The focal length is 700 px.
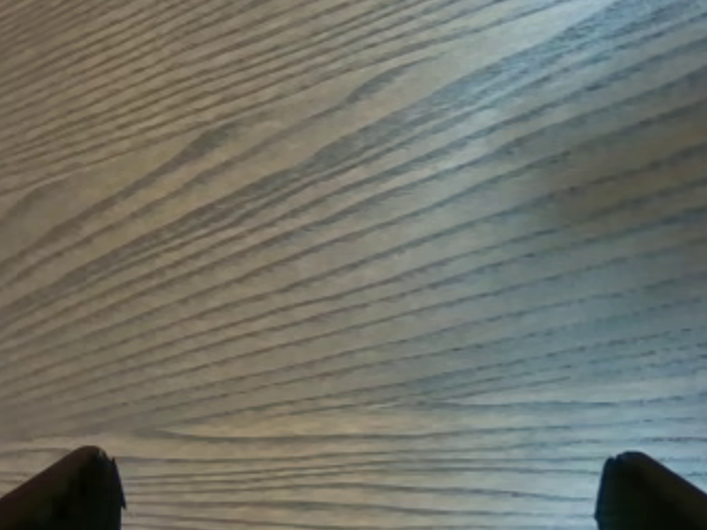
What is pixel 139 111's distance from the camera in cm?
27.9

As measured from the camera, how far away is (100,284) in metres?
0.31

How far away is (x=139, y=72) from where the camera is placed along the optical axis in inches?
10.79

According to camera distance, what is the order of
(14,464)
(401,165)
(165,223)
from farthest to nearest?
(14,464) > (165,223) > (401,165)

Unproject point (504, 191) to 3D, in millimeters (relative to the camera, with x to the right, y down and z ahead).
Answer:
(50, -24, 231)

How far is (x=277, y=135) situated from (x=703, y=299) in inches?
6.06

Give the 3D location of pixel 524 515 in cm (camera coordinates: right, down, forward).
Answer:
(6.3, 9.2, 26.1)

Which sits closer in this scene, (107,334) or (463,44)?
(463,44)

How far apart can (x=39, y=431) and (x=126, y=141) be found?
16.5 centimetres

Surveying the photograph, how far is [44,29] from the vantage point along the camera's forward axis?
28.8cm

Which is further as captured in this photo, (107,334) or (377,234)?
(107,334)

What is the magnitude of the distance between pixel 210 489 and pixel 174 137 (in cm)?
15.8

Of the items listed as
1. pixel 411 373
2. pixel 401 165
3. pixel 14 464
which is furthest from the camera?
pixel 14 464

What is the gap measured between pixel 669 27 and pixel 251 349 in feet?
0.63

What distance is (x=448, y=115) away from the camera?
231 mm

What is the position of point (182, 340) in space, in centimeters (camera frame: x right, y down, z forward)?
(-7.3, 3.2, 30.3)

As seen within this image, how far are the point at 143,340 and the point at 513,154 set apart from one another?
18.2 cm

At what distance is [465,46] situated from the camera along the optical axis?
22.2 centimetres

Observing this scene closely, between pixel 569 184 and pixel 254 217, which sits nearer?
pixel 569 184

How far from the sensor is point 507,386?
0.819 ft

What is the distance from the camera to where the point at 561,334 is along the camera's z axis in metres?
0.24

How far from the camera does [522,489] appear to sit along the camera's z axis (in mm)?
259

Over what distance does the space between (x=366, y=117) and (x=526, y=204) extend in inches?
2.45
